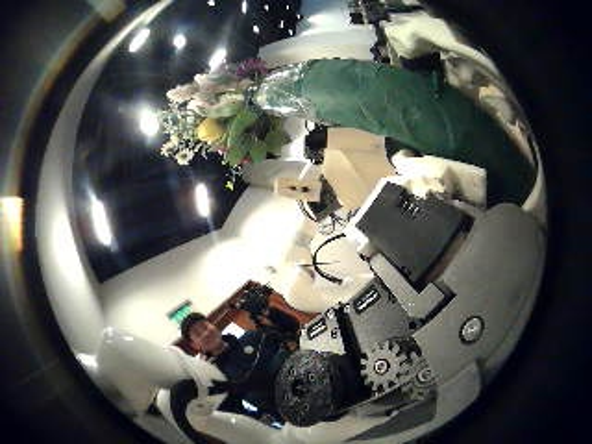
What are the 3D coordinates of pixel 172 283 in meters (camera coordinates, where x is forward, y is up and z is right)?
(1.494, -0.933, -1.694)

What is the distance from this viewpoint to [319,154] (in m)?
0.168

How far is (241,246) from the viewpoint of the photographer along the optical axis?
258.4 cm

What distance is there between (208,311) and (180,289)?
1.881ft

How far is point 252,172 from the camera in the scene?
3393 millimetres

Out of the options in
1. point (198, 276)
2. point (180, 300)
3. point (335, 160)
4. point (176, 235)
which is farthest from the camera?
point (176, 235)

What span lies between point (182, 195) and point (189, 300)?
1.851 meters

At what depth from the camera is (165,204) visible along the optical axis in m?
1.911

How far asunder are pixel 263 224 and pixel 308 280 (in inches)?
95.81

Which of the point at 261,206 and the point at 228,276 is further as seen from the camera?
the point at 261,206

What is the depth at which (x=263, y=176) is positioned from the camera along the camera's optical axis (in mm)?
3231

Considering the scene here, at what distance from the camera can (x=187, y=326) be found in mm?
617

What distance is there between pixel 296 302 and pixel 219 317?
150.7 cm

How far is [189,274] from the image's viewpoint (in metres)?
1.748

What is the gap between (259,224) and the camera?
282.2cm

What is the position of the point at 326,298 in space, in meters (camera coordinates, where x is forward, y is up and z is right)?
(0.398, -0.252, 0.109)

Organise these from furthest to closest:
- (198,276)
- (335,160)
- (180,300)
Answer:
(198,276), (180,300), (335,160)

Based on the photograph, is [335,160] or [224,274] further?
[224,274]

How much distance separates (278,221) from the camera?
2.734 m

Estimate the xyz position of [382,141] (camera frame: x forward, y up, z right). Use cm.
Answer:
(14.4, 9.7, 11.3)

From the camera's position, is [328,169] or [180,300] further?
[180,300]

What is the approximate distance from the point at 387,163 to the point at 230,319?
1.889 m

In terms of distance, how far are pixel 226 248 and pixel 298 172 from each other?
206.4cm
